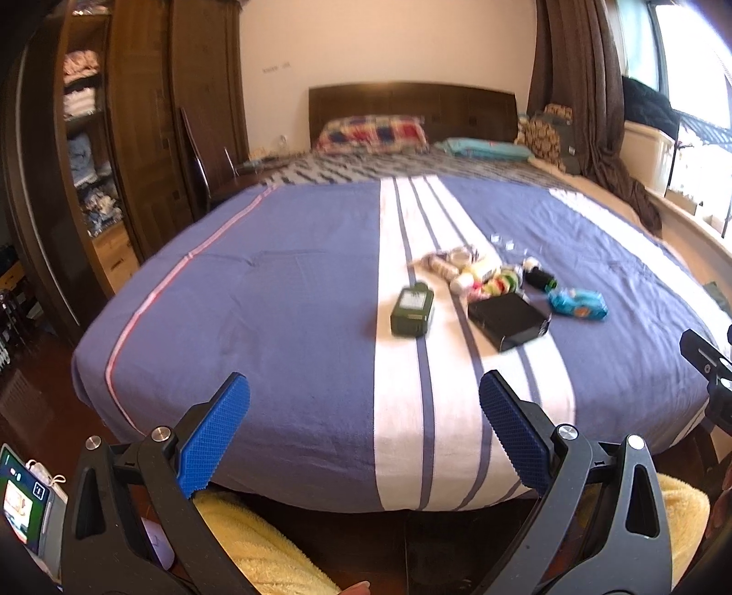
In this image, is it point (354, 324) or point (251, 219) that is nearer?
point (354, 324)

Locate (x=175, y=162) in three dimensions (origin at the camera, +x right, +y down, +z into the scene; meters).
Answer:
(-1.067, -0.739, 1.182)

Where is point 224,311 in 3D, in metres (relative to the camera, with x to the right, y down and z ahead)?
(-0.197, 0.023, 0.357)

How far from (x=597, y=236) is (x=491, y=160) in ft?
3.29

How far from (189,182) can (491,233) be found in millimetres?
1597

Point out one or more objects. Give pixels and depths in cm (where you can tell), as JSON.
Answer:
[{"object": "black box", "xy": [508, 321], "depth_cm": 27.2}, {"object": "blue snack packet", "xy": [579, 305], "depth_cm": 28.6}, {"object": "chair", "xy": [201, 151], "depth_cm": 128.4}, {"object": "dark wardrobe", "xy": [137, 137]}, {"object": "blue striped bedspread", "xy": [284, 293], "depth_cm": 38.5}, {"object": "dark green bottle", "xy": [412, 311], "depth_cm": 29.6}]

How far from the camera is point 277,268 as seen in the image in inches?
17.45

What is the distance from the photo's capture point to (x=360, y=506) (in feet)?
0.87

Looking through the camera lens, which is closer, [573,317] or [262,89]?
[573,317]

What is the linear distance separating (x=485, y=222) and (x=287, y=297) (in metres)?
0.44

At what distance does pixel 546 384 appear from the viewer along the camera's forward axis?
22.8 cm

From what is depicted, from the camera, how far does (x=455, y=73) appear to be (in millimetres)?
1446

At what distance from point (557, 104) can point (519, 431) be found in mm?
2197

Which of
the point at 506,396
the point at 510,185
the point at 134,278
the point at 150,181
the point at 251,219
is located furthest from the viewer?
the point at 150,181

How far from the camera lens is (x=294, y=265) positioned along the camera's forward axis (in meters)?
0.45

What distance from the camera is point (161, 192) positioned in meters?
1.13

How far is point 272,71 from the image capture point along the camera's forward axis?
4.958ft

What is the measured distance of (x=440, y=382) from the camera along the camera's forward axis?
24.9 cm
